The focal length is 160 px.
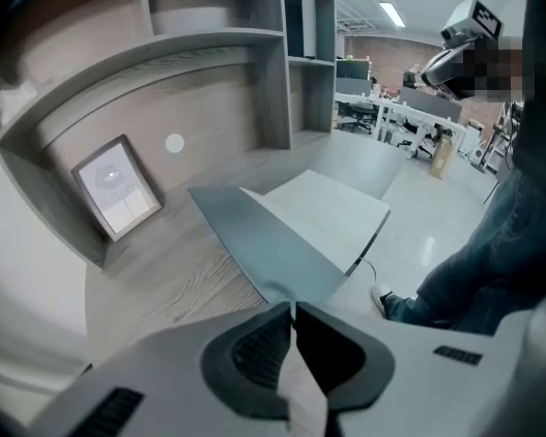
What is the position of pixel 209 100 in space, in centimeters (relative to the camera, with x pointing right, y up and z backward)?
(-18.2, 32.6, -37.1)

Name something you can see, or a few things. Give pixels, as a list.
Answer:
- cover [269, 242]

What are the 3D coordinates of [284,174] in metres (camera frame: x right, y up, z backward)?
(0.027, 0.111, -0.385)

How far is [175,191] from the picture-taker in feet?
1.342

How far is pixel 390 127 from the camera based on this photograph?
205.7 cm

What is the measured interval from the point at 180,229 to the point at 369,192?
1.330 feet

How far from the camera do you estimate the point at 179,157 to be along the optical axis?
0.399 m

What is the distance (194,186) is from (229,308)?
0.337 m

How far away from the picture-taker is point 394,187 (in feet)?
4.472

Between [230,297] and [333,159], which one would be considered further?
[333,159]

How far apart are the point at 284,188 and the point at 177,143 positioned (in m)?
0.320

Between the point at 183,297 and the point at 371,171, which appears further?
the point at 371,171

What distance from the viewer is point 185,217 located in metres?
0.320

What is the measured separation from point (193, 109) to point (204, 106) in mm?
33

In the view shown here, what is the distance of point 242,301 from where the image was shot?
185 mm

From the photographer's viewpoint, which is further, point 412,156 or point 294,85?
point 412,156

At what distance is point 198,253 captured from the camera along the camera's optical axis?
0.817ft

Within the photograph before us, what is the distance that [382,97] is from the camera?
161.8 centimetres
